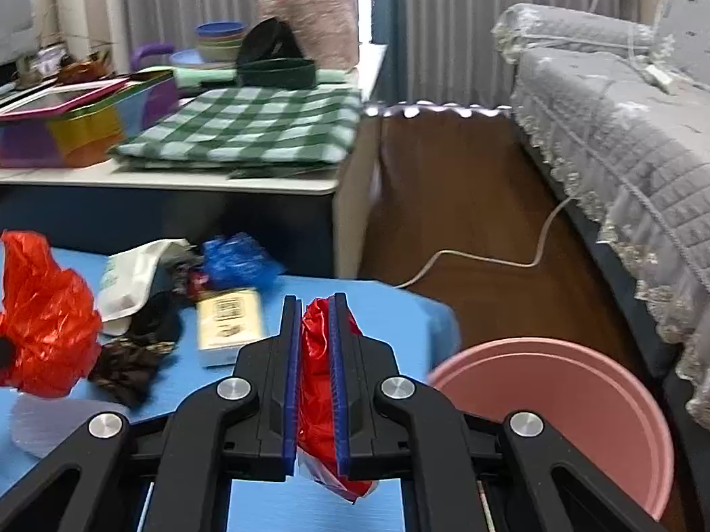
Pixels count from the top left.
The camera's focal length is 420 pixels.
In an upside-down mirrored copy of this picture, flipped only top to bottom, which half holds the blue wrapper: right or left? Left.
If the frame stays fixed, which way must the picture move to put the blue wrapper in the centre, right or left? Right.
